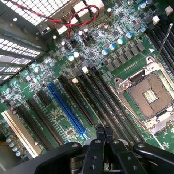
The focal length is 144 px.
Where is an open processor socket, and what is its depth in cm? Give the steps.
Location: (152, 95)
Endpoints: (129, 110), (173, 81)
Size in the image = √((173 - 129)² + (110 - 81)²) = 53 px
True size ≈ 7.7 cm
Depth = focal length · true size / size in the image = 144 · 7.7 / 53 = 20.9 cm
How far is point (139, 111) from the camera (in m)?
0.218
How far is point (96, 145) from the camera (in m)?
0.103
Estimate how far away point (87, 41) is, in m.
0.205
